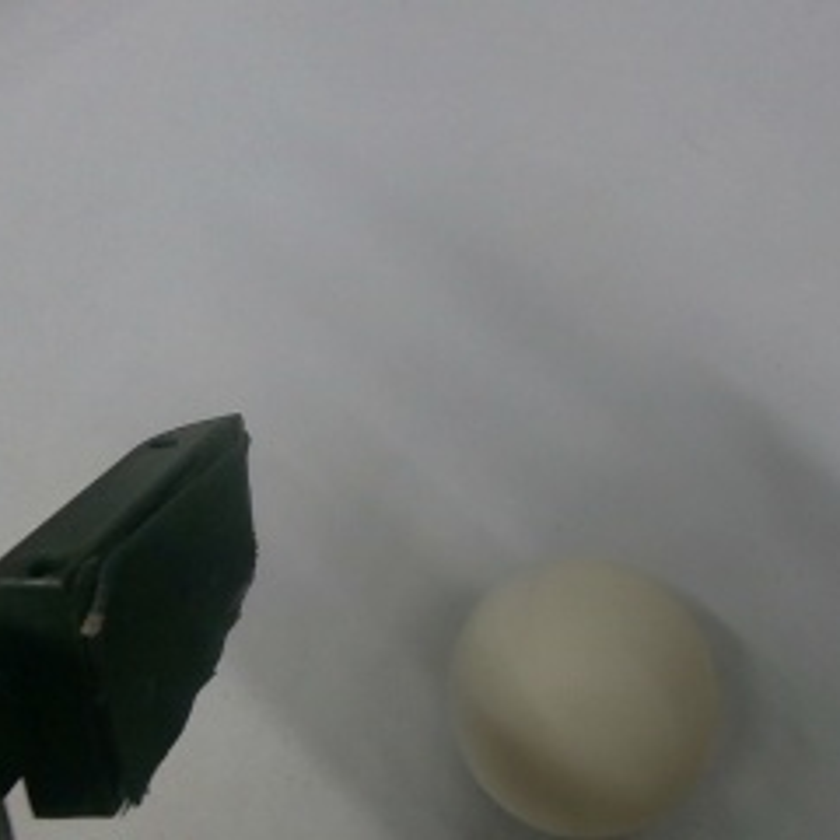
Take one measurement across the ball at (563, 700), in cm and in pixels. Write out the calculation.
Real size ≈ 3.7 cm
Opposite edges: (456, 700), (722, 700)
Size in the image = 722 - 456 = 266 px
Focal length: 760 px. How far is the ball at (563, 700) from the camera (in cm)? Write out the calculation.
Distance from the camera = focal length · real size / size in the image = 760 · 3.7 / 266 = 10.6 cm
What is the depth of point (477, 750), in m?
0.11
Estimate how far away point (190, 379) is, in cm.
16.1
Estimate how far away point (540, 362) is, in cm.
16.2
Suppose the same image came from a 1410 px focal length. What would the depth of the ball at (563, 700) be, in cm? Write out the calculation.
Distance from the camera = focal length · real size / size in the image = 1410 · 3.7 / 266 = 19.6 cm
